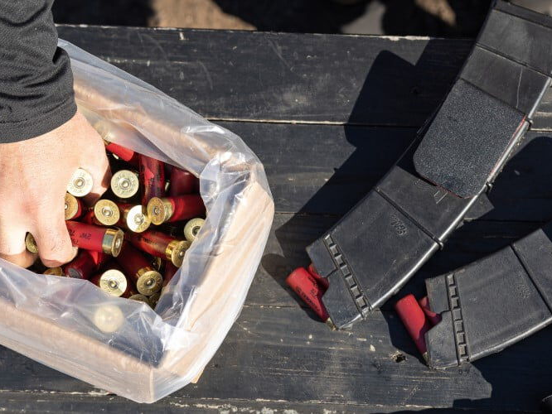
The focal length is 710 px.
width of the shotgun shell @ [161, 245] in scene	18 mm
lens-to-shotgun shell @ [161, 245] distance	528 mm
